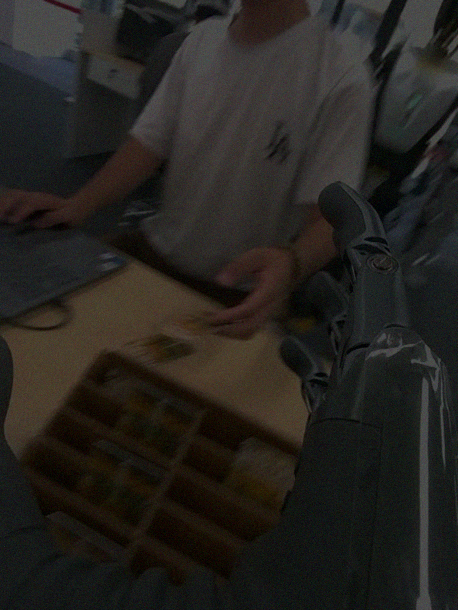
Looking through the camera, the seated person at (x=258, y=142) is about 591mm away.
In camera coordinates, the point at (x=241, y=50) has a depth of 571mm.
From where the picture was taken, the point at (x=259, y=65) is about 569mm away.
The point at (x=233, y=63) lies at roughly 576mm from the camera.
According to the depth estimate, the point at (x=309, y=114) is 572mm from the camera.
